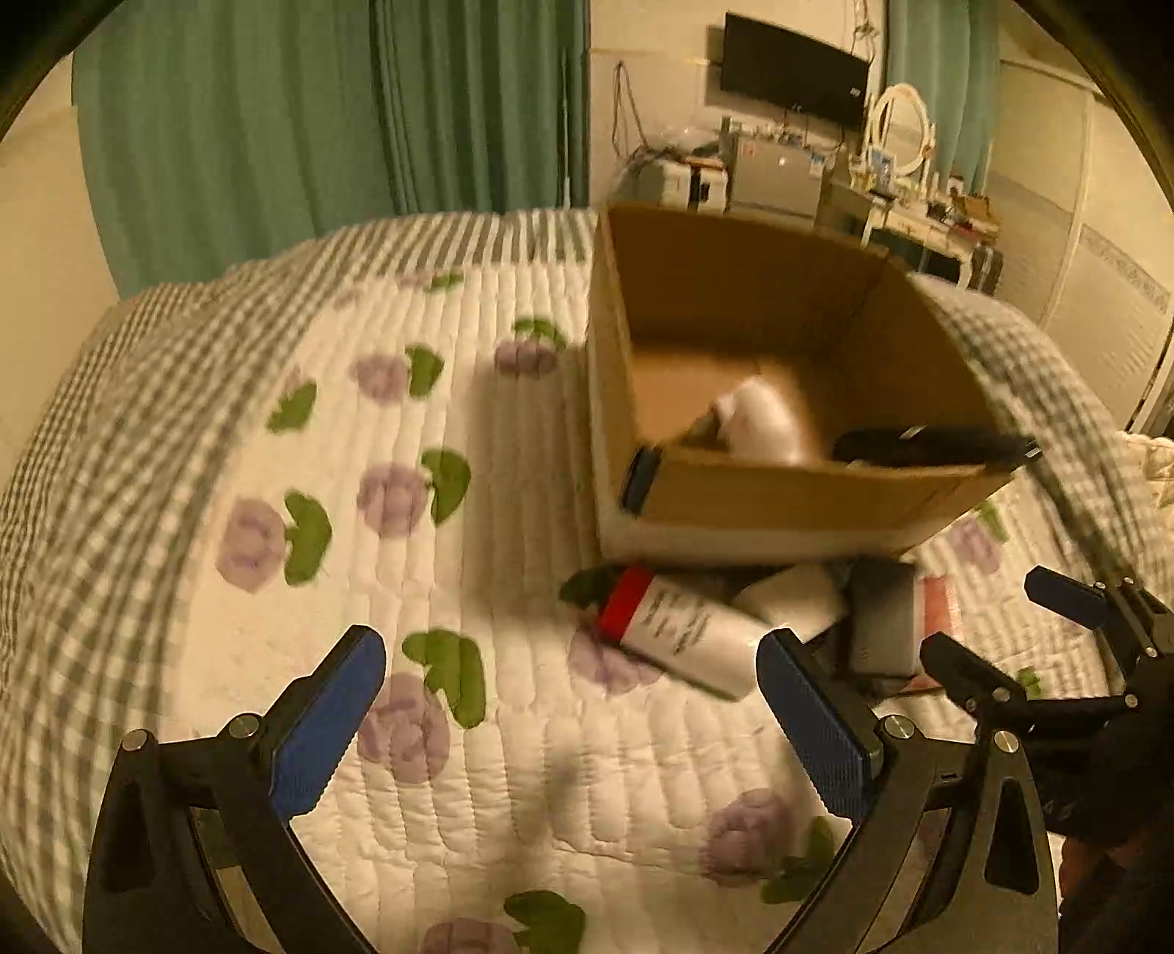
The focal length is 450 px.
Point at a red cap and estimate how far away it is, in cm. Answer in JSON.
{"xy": [633, 581], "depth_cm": 19.1}
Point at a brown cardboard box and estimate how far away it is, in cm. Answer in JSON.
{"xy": [698, 303], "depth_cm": 28.3}
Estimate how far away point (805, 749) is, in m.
0.076
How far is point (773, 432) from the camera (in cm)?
23.2
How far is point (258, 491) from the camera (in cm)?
18.4
